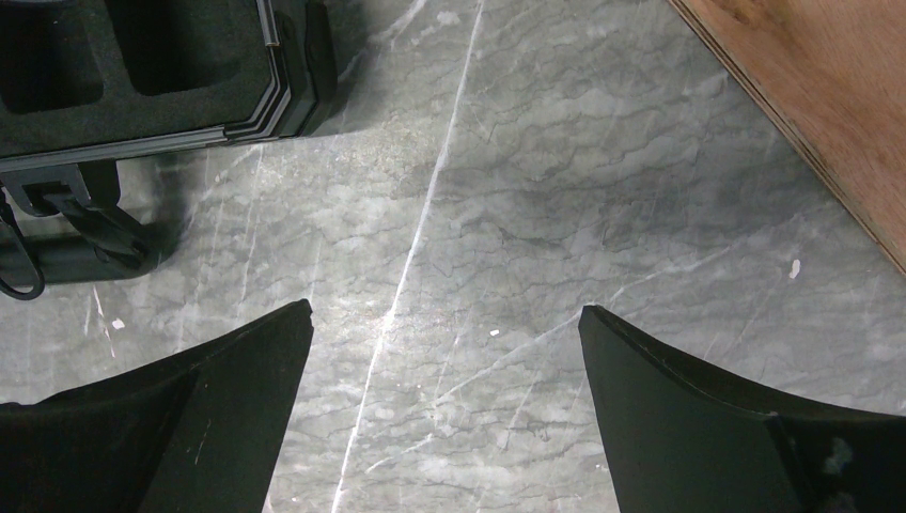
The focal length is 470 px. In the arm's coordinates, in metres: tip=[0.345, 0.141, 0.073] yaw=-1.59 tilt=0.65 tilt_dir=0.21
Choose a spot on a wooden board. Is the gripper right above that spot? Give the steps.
Wooden board: pixel (813, 52)
Spot straight below the gripper: (473, 262)
Error right in the image ~ 0.120 m
Error up in the image ~ 0.083 m
Image right, in the arm's axes = (cos(yaw), sin(yaw)) = (cos(-1.59), sin(-1.59)) = (-0.019, -1.000)
Image up, in the arm's axes = (-sin(yaw), cos(yaw)) = (1.000, -0.019)
Move = error right * image right + error up * image up = 0.120 * (-0.019, -1.000) + 0.083 * (1.000, -0.019) = (0.081, -0.122) m
New position = tip + move = (0.345, 0.141) + (0.081, -0.122) = (0.426, 0.019) m
Length of the move = sqrt(0.081**2 + (-0.122)**2) = 0.146 m
Lined up (within 0.02 m)? 0.146 >= 0.02, so no
